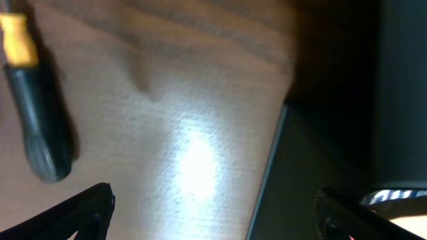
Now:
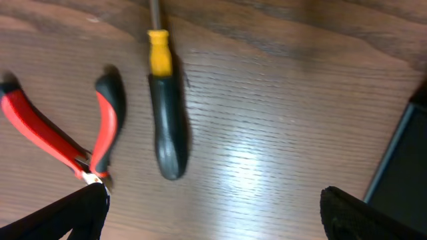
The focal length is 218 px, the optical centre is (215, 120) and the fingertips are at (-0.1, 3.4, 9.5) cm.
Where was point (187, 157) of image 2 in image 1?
[74, 156]
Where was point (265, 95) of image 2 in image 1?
[149, 91]
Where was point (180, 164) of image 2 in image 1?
[57, 164]
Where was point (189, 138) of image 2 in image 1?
[75, 137]
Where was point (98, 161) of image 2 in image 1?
out of view
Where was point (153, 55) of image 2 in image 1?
[7, 42]
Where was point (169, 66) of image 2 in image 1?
[29, 55]
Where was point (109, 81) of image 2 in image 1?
out of view
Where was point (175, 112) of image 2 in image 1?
[45, 107]
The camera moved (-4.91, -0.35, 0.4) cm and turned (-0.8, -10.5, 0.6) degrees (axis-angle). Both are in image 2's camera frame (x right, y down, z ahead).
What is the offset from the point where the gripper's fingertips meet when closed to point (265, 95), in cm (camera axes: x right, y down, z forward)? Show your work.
Same point in image 1: (149, 91)
Lens distortion: small
Without the rotation = (149, 91) rotated by (0.8, 10.5, -0.6) degrees = (190, 89)
Disparity in x = 190 - 265 = -75 px
Pixels from centre = 190 - 215 = -25 px
Depth = (focal length * move right - pixels from centre * move ahead) / disparity = (218 * (-4.91) - (-25) * 0.4) / (-75) = (-1070.38 - (-10)) / (-75) = -1060.38 / (-75) = 14.1 cm
Right of the camera = (x - centre x) * depth / focal length = (265 - 215) * 14.1 / 218 = 3.2 cm
Down from the camera = (y - centre y) * depth / focal length = (95 - 120) * 14.1 / 218 = -1.6 cm
From the fingertips = (right, down, depth) - fingertips = (3.2, -1.6, 14.1) - (-0.1, 3.4, 9.5) = (3.3, -5.0, 4.6) cm
Would closing now pinch that exact spot? no
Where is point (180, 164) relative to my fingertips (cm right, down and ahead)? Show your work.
Same point in image 1: (57, 164)
Lens distortion: small
Without the rotation = (57, 164) rotated by (0.8, 10.5, -0.6) degrees = (112, 158)
Disparity in x = 112 - 180 = -68 px
Pixels from centre = 112 - 215 = -103 px
Depth = (focal length * move right - pixels from centre * move ahead) / disparity = (218 * (-4.91) - (-103) * 0.4) / (-68) = (-1070.38 - (-41.2)) / (-68) = -1029.18 / (-68) = 15.1 cm
Right of the camera = (x - centre x) * depth / focal length = (180 - 215) * 15.1 / 218 = -2.4 cm
Down from the camera = (y - centre y) * depth / focal length = (164 - 120) * 15.1 / 218 = 3.0 cm
From the fingertips = (right, down, depth) - fingertips = (-2.4, 3.0, 15.1) - (-0.1, 3.4, 9.5) = (-2.3, -0.4, 5.6) cm
Would closing now pinch that exact spot? no
